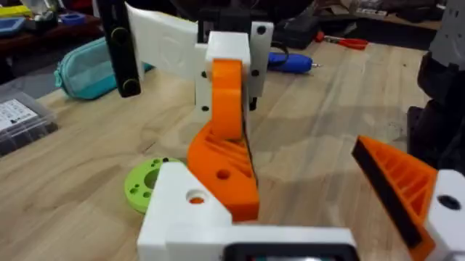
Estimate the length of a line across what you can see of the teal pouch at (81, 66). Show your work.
Physical size ≈ 10.3 cm
Edge pixels: (74, 49), (95, 97)
Size in pixels = √((95 − 74)² + (97 − 49)²) = 52 px
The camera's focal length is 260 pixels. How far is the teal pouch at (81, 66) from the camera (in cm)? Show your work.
Distance = focal length × physical size / size in pixels = 260 × 10.3 / 52 = 51.5 cm
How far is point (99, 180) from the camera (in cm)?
38.4
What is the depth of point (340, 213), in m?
0.342
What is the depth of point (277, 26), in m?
0.821
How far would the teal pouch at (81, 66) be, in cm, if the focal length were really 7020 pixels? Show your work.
Distance = focal length × physical size / size in pixels = 7020 × 10.3 / 52 = 1390.5 cm
